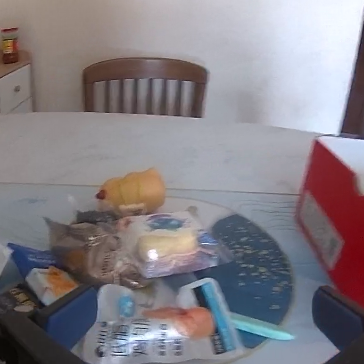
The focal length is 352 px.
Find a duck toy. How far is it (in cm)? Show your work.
Location: (134, 189)
Edge pixels: (98, 199), (165, 187)
Size in pixels = sqrt((165 - 98)^2 + (199 - 187)^2) = 68 px
Real size: about 7.5 cm
Depth = focal length * real size / size in pixels = 352 * 7.5 / 68 = 38.8 cm
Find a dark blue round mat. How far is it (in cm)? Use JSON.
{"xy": [252, 262], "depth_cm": 34.8}
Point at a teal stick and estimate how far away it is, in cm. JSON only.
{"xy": [261, 329], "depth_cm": 26.7}
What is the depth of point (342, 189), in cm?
31.9
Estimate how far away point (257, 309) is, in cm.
29.5
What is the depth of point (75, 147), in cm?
53.8
